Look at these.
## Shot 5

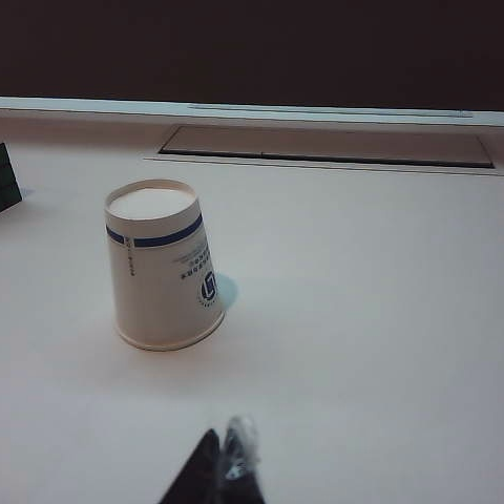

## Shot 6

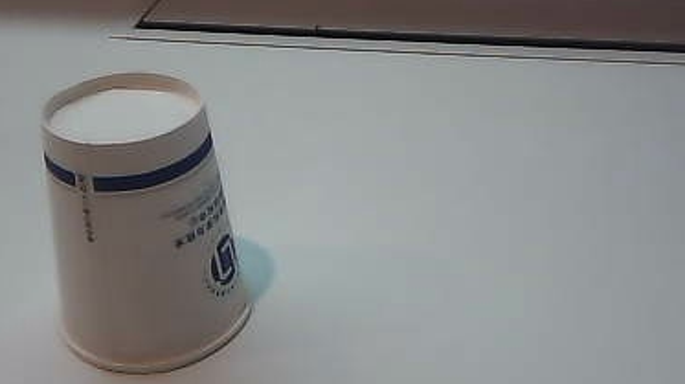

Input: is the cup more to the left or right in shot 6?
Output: left
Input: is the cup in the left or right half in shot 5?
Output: left
